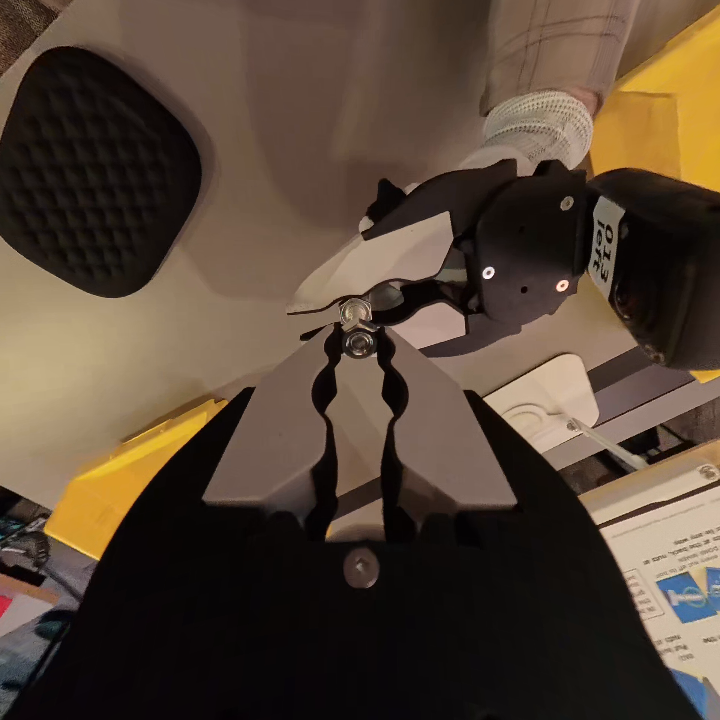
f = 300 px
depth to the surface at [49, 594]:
115.1 cm.
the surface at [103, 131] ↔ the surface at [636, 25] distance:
44.7 cm.
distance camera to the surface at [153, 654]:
4.1 cm.
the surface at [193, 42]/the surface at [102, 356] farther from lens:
The surface at [102, 356].
